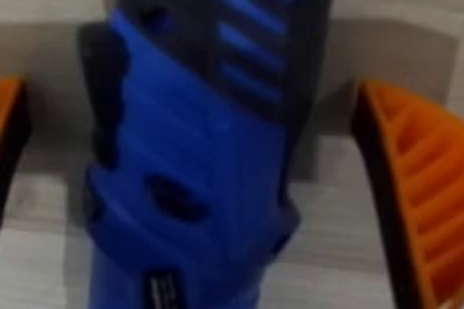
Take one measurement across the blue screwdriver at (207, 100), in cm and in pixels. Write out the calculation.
True size ≈ 5.7 cm
Edges: (90, 88), (308, 112)
Size in the image = √((308 − 90)² + (112 − 88)²) = 219 px
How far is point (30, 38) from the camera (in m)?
0.197
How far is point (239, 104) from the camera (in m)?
0.169
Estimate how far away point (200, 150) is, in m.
0.165
